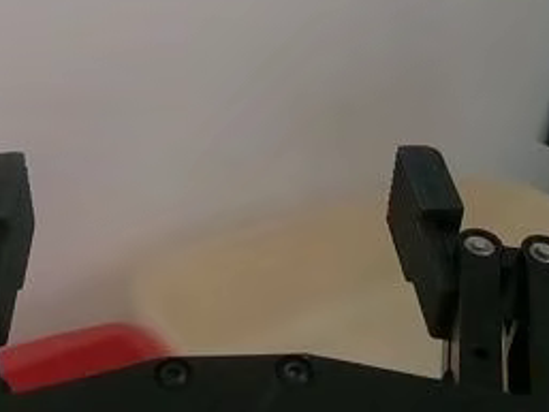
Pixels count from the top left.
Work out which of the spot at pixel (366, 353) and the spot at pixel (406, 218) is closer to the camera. the spot at pixel (406, 218)
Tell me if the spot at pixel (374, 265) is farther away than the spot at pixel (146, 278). yes
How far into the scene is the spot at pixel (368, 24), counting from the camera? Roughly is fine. ~57 centimetres
